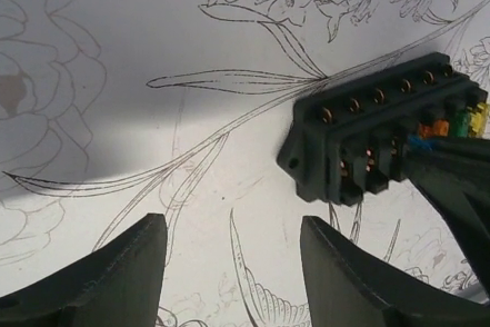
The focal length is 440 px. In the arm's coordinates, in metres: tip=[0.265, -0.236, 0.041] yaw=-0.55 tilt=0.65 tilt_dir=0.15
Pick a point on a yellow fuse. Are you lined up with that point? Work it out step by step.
Yellow fuse: pixel (479, 116)
Spot straight below the gripper: (176, 178)
Gap right in the image ≈ 0.148 m
Gap up in the image ≈ 0.010 m
Image right, in the arm's axes = (cos(yaw), sin(yaw)) = (cos(-0.55), sin(-0.55)) = (0.853, -0.523)
Image up, in the arm's axes = (-sin(yaw), cos(yaw)) = (0.523, 0.853)
Move = gap right * image right + gap up * image up = 0.148 * (0.853, -0.523) + 0.010 * (0.523, 0.853) = (0.131, -0.069) m
New position = tip + move = (0.265, -0.236) + (0.131, -0.069) = (0.396, -0.305) m
Length of the move = sqrt(0.131^2 + (-0.069)^2) = 0.148 m
Lined up (within 0.02 m)? 0.148 >= 0.02, so no
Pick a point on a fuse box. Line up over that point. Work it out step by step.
Fuse box: pixel (351, 132)
Spot straight below the gripper: (176, 178)
Gap right in the image ≈ 0.070 m
Gap up in the image ≈ 0.015 m
Image right, in the arm's axes = (cos(yaw), sin(yaw)) = (cos(-0.55), sin(-0.55)) = (0.853, -0.523)
Image up, in the arm's axes = (-sin(yaw), cos(yaw)) = (0.523, 0.853)
Move = gap right * image right + gap up * image up = 0.070 * (0.853, -0.523) + 0.015 * (0.523, 0.853) = (0.068, -0.024) m
New position = tip + move = (0.265, -0.236) + (0.068, -0.024) = (0.333, -0.260) m
Length of the move = sqrt(0.068^2 + (-0.024)^2) = 0.072 m
Lined up to begin with (within 0.02 m)? 0.072 >= 0.02, so no
